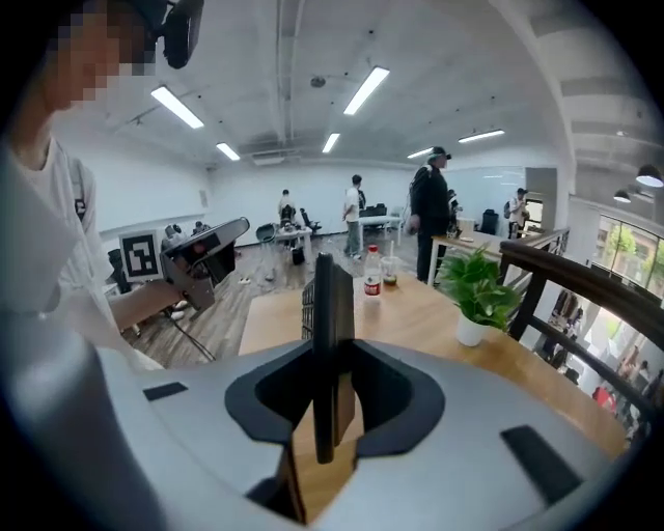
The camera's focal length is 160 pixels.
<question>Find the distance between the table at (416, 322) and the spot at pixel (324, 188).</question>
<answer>527.7 centimeters</answer>
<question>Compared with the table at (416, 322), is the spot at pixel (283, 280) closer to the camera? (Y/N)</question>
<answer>N</answer>
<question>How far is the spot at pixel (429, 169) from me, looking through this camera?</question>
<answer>140.0 centimeters</answer>
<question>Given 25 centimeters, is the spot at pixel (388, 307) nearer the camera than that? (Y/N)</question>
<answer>N</answer>
